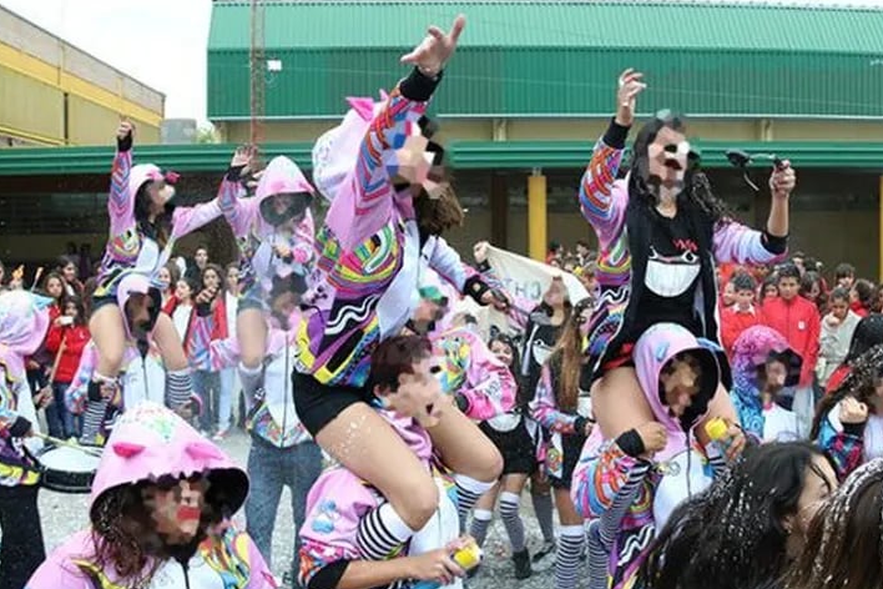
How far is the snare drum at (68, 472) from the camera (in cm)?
409.4
